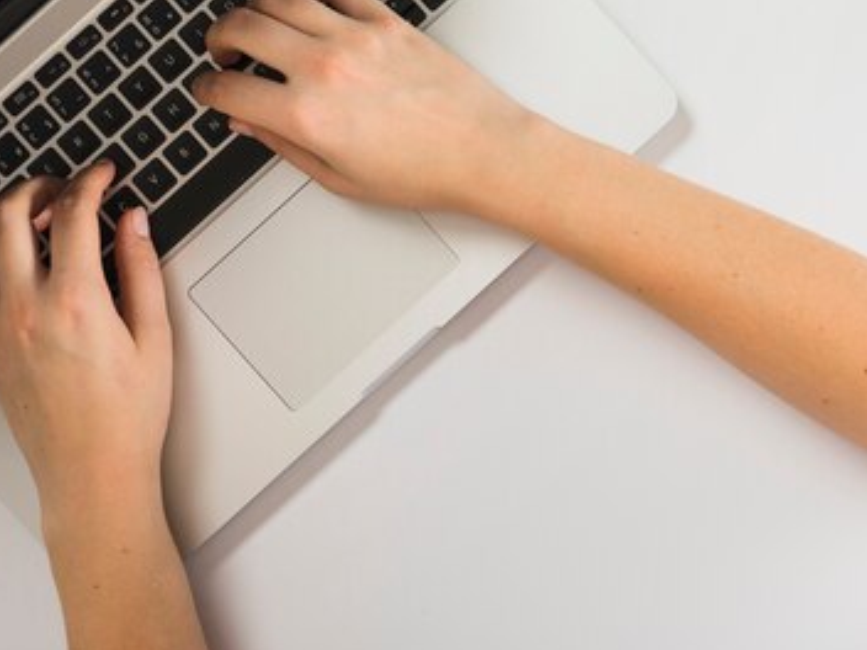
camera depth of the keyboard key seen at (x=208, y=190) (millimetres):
1073
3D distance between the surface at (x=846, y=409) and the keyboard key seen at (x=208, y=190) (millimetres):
321
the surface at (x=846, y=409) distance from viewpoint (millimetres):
1055
